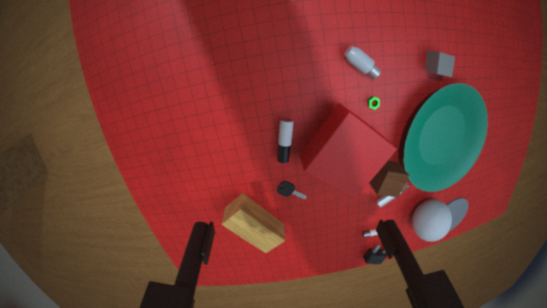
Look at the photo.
Depth of the plug located at <361, 62> from the viewer?
21.4 centimetres
How far from the camera would you say the box located at <346, 152> is?
23.9 centimetres
In this picture, how far from the camera is the nut located at <376, 102>?
25.0 centimetres
The surface at <188, 210> and the surface at <284, 256>: distance?
17.2 centimetres
When you look at this photo, can you tell me which of the two, the key located at <289, 190> or the battery located at <285, 140>, is positioned farther away from the camera that took it?
The key
The battery located at <285, 140> and the box located at <346, 152>: distance?
6.8 centimetres
